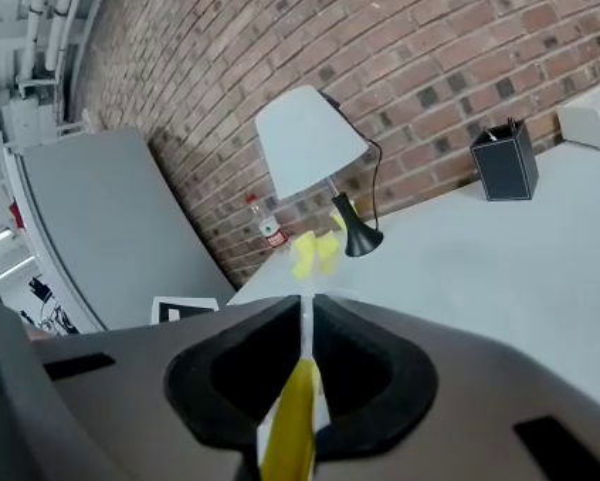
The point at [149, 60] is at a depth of 23.3 inches.
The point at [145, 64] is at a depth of 24.1 inches.
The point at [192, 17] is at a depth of 17.2 inches.
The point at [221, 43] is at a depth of 18.2 inches.
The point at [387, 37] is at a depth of 12.6 inches.
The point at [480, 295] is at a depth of 8.6 inches.
